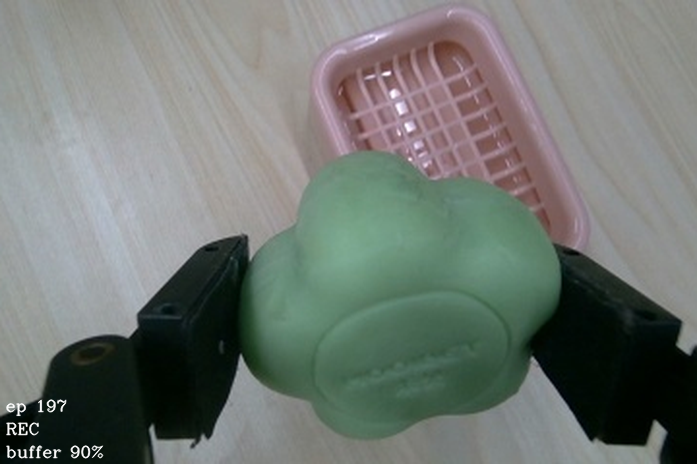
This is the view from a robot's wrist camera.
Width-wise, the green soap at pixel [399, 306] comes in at 6cm.
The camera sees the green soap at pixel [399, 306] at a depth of 7cm.
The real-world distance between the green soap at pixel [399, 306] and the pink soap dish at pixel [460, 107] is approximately 14cm.
